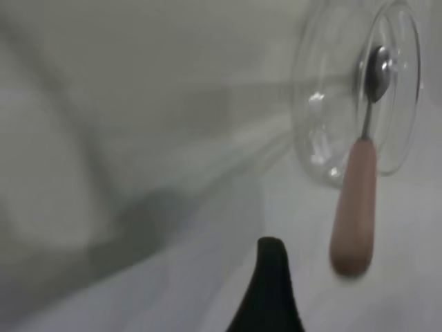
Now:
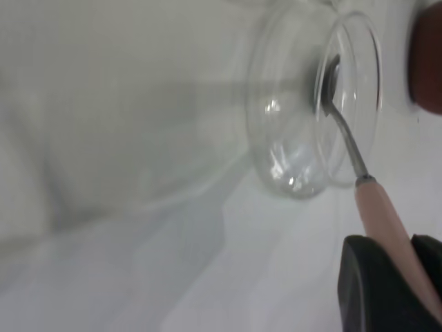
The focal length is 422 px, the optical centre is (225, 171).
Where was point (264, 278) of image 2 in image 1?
[306, 263]
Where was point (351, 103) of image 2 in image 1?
[392, 91]
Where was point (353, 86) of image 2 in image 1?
[395, 74]
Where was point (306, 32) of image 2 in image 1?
[349, 24]
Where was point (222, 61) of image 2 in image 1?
[269, 59]
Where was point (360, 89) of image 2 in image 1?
[402, 77]
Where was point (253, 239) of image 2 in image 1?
[296, 226]
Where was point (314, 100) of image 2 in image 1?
[356, 91]
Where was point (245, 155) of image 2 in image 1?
[289, 147]
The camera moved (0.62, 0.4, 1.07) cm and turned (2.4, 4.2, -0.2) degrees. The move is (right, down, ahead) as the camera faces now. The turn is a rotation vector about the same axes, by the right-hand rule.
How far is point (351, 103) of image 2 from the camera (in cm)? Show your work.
Same point in image 1: (392, 91)
Lens distortion: small
With the camera's turn undone = (392, 91) rotated by (-2.4, -4.2, 0.2) degrees = (356, 111)
Shift in y = 111 − 103 = 8 px, too small to triangulate
Estimated depth ≈ 25.8 cm
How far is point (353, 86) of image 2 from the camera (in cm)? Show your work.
Same point in image 1: (395, 74)
Lens distortion: small
With the camera's turn undone = (395, 74) rotated by (-2.4, -4.2, 0.2) degrees = (359, 95)
Shift in y = 95 − 86 = 9 px, too small to triangulate
Estimated depth ≈ 25.8 cm
